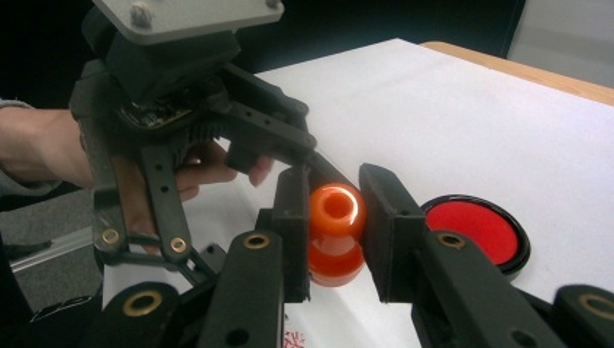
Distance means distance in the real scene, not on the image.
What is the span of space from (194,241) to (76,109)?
13.5 centimetres

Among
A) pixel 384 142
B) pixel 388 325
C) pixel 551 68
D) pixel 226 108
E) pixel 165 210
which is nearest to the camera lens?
pixel 165 210

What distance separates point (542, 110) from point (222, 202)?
13.74 inches

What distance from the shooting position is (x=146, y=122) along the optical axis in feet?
0.42

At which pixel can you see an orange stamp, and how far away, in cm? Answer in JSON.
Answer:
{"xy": [336, 234], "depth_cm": 9.0}

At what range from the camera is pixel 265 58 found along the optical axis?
22.27 inches

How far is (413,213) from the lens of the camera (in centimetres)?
7.0

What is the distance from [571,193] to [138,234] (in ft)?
0.96

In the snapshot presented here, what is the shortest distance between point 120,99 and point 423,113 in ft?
1.02

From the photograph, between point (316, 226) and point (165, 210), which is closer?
point (316, 226)

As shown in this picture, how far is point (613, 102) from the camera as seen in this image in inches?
14.70

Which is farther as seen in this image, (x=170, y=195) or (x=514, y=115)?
(x=514, y=115)

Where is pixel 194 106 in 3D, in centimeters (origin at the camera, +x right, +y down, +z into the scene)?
(-5.0, -3.0, 14.1)

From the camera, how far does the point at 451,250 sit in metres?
0.06

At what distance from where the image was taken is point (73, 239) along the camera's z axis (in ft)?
3.83

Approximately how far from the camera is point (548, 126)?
1.032 feet

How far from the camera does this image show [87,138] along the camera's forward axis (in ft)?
0.40

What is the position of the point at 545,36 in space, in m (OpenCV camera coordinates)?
(1.052, -0.602, 1.375)
